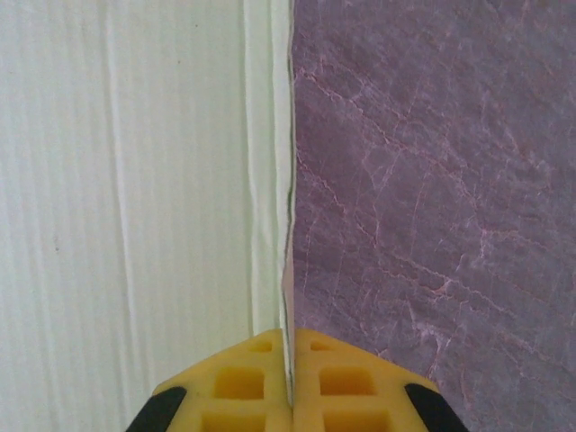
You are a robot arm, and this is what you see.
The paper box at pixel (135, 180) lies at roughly 14.2 centimetres from the camera.
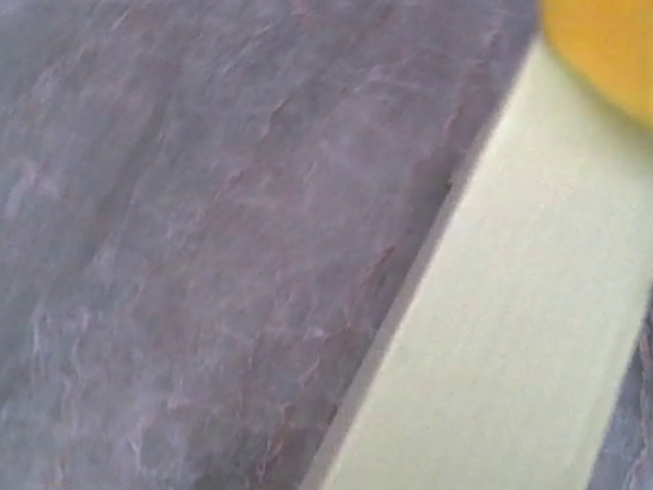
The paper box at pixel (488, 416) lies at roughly 13.0 centimetres from the camera.
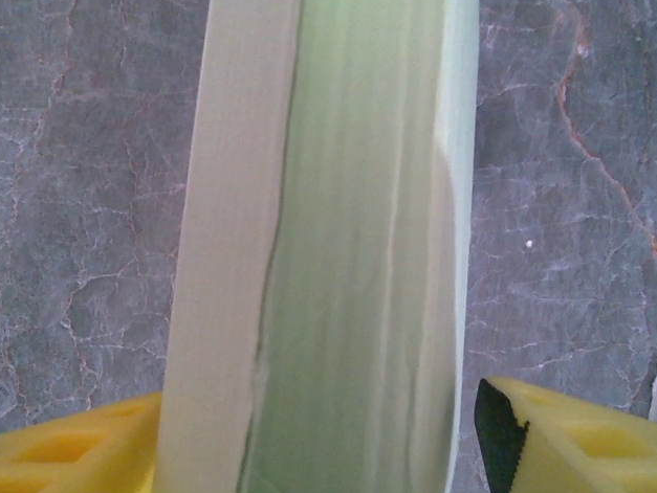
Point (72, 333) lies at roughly 14.5 centimetres from the camera.
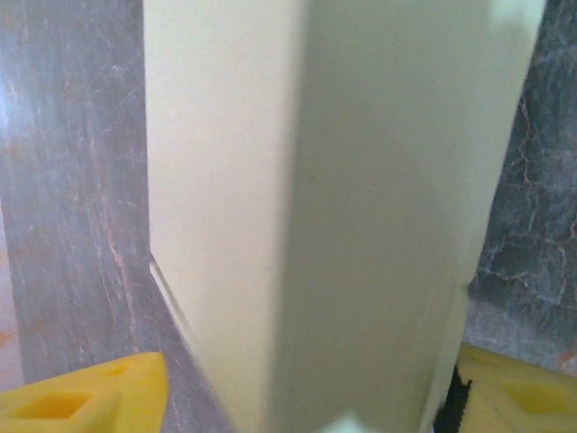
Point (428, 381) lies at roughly 8.4 centimetres from the camera.
